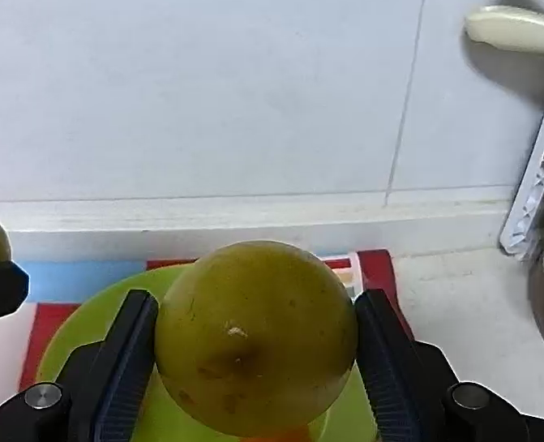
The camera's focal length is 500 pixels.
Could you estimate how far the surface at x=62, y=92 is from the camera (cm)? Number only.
32.2
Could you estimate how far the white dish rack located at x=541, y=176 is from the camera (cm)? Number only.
37.7
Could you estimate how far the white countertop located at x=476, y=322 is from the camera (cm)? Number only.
38.4
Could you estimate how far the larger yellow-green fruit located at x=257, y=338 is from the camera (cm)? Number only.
9.7
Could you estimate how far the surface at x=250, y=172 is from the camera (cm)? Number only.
38.6
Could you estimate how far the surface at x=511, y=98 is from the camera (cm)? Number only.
37.5
